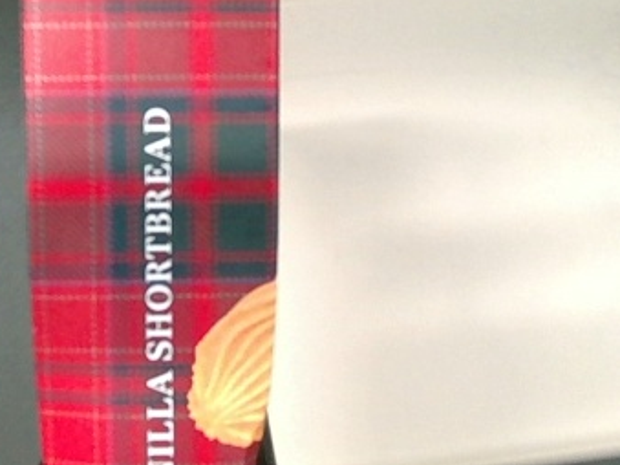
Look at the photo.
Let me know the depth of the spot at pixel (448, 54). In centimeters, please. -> 38.4
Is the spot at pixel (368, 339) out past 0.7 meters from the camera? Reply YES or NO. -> NO
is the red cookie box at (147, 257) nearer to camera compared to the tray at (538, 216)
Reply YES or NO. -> YES
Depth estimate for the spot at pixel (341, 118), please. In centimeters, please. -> 37.6
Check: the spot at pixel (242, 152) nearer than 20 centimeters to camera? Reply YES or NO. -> YES
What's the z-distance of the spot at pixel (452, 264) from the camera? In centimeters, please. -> 39.5
